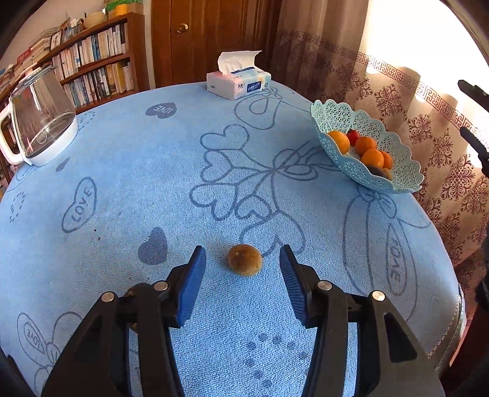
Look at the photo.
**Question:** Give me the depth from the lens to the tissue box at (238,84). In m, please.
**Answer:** About 0.330 metres

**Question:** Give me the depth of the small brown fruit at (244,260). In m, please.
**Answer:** About 0.134 metres

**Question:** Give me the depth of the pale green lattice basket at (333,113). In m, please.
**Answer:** About 0.290 metres

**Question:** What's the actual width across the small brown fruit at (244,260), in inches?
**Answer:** About 1.1 inches

